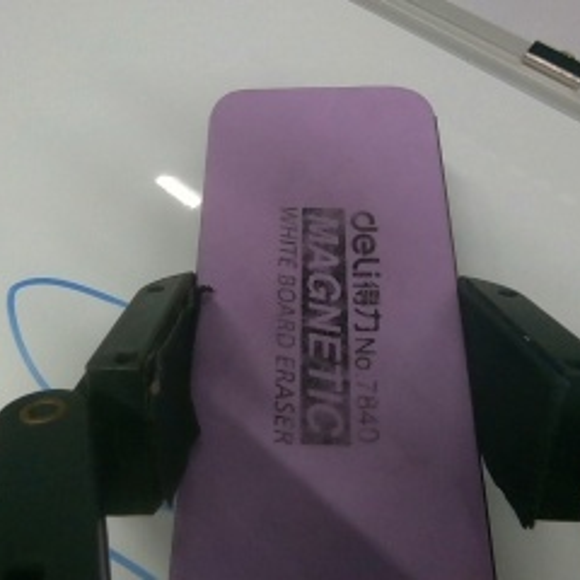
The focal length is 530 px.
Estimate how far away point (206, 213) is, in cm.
9.3
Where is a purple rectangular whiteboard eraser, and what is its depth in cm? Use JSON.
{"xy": [332, 486], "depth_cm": 7.7}
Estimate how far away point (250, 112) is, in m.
0.101
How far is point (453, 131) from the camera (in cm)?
14.8
